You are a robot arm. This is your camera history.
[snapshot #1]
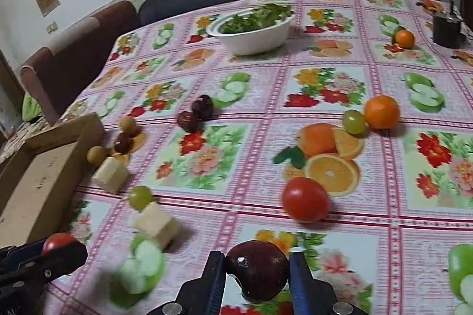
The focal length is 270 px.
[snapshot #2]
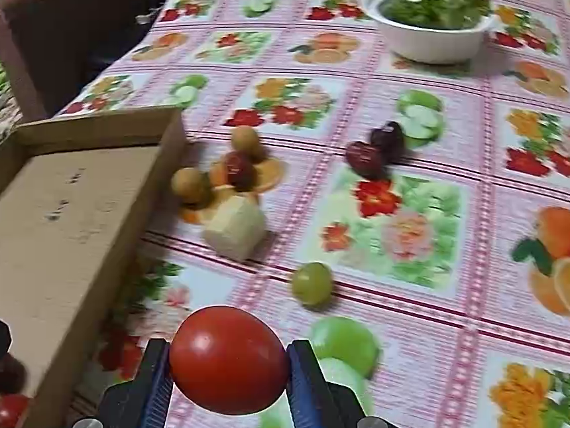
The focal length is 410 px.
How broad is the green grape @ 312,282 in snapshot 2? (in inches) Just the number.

0.9

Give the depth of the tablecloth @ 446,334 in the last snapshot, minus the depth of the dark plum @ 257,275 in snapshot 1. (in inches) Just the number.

2.9

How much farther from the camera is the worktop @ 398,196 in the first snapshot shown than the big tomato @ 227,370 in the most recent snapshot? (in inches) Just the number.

3.1

